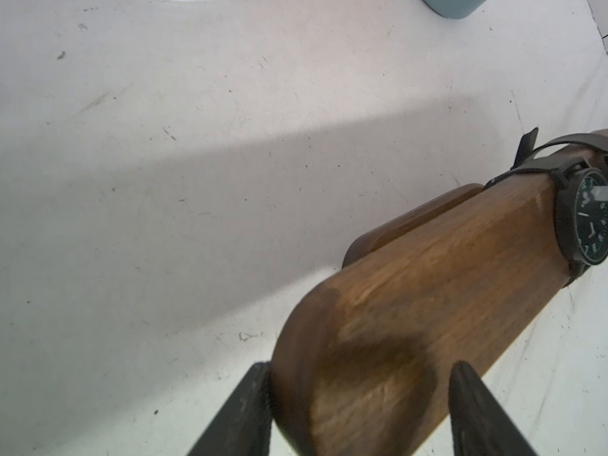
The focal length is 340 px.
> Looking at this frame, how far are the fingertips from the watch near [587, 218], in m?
0.117 meters
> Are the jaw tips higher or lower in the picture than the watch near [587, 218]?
lower
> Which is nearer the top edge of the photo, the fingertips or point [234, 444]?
the fingertips
